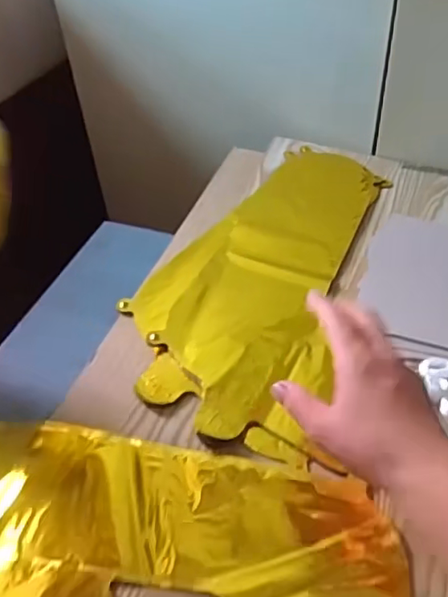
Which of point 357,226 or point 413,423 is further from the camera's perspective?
point 357,226

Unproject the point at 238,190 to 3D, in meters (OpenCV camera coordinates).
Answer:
(0.018, -0.128, 0.699)

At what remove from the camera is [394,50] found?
65.9 centimetres

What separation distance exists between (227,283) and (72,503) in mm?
252

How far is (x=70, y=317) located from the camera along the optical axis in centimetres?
58.5

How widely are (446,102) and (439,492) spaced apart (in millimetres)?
528

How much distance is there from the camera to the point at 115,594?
0.379 meters

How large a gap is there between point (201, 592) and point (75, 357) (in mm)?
270

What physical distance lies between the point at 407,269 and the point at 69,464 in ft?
1.228

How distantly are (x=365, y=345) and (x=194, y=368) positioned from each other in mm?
183

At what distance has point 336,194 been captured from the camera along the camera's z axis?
67.6cm

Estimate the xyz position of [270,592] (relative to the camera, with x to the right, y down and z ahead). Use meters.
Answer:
(0.031, 0.195, 0.374)

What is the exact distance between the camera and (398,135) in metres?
0.720

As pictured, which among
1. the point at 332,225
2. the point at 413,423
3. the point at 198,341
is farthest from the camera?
the point at 332,225

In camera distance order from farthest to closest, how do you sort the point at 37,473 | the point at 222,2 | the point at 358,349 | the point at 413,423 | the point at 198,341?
the point at 222,2 → the point at 198,341 → the point at 37,473 → the point at 358,349 → the point at 413,423

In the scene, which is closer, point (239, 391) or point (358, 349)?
point (358, 349)

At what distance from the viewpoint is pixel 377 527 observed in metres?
0.403

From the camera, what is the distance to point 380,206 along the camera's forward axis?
0.667m

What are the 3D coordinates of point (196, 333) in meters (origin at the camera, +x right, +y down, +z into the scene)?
(-0.025, 0.032, 0.531)

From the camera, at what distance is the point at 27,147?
1.091 m

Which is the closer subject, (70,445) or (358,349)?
(358,349)

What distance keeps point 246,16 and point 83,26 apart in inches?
9.79

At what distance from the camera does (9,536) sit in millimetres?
409
